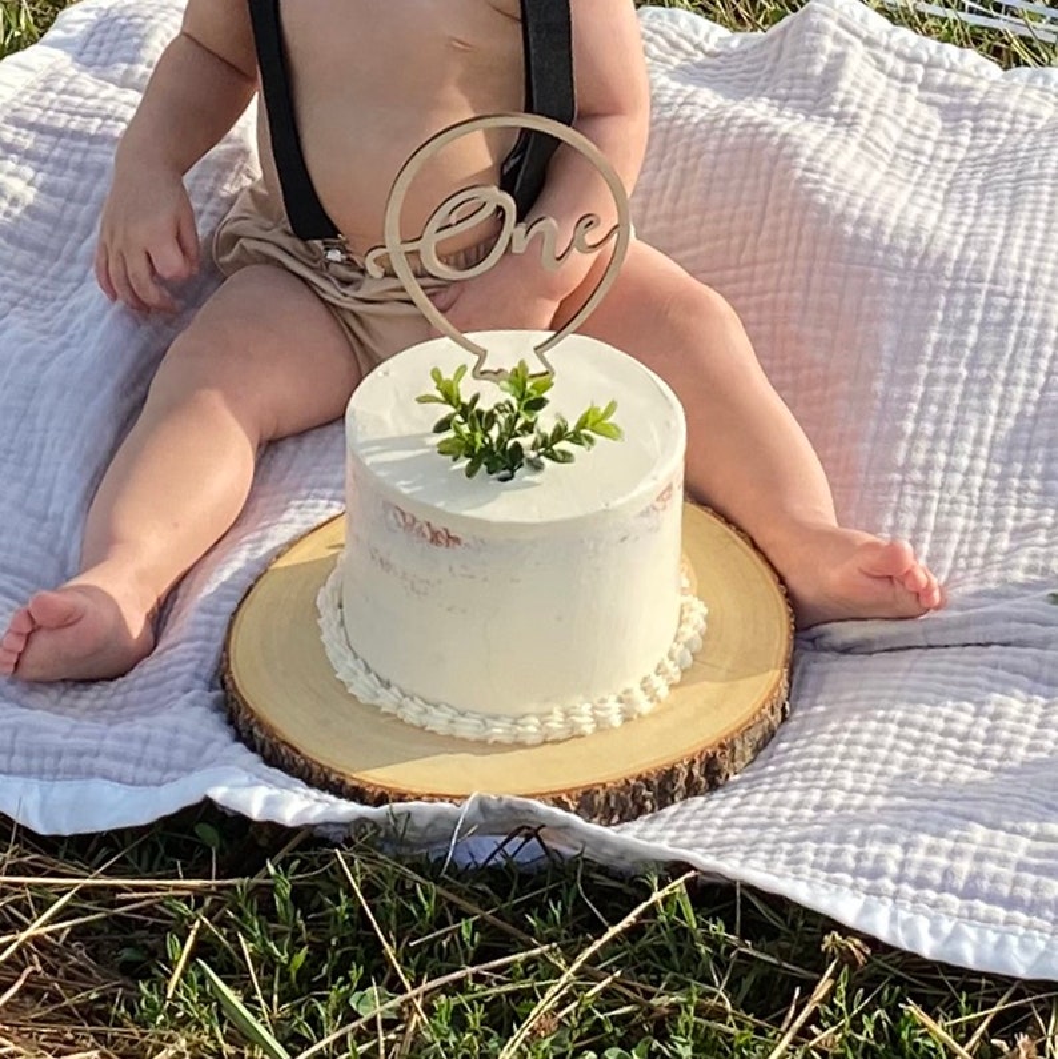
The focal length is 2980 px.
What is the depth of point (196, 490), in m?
1.51
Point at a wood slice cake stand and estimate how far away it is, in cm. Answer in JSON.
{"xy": [546, 771], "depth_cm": 137.0}
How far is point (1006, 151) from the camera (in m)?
1.79
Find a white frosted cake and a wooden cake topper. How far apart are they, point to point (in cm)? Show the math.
White frosted cake: pixel (512, 556), depth ≈ 134.3 cm
Wooden cake topper: pixel (507, 239), depth ≈ 136.6 cm
Gap in the image plane ≈ 14.5 cm
Depth gap = 136.6 − 134.3 = 2.3 cm
Straight-line distance = √(gap in the image plane² + depth gap²) = √(14.5² + 2.3²) = 14.7 cm
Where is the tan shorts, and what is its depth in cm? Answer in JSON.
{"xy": [331, 280], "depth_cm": 159.9}
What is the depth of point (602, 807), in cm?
136.3
